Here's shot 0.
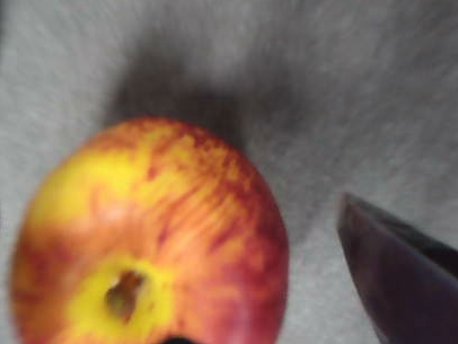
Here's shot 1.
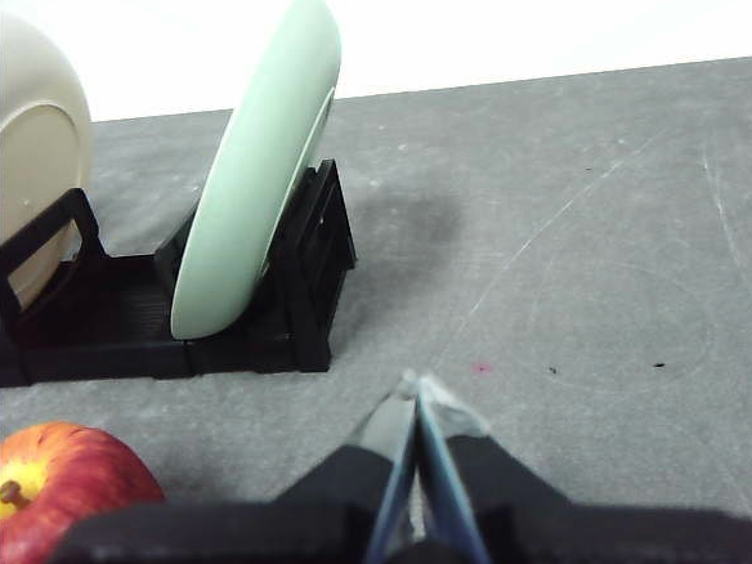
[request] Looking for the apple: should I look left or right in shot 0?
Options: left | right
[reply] left
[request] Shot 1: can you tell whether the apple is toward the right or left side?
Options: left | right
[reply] left
